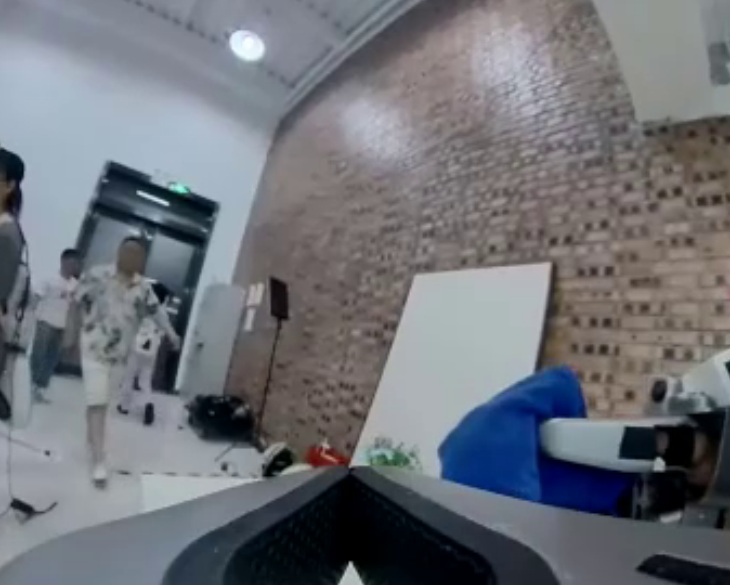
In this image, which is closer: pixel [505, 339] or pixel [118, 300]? It looks like pixel [505, 339] is nearer.
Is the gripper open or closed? Can't tell from this view
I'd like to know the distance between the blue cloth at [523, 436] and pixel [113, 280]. I get 8.5 ft.
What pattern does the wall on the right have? It has a brick pattern with scattered darker bricks.
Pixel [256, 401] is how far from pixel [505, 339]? Roughly 9.5 ft in a straight line.
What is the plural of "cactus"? Cacti or cactuses
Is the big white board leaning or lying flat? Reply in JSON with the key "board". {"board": "leaning"}
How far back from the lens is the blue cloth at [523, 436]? Somewhere near 0.6 ft.
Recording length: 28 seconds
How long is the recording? 28 seconds
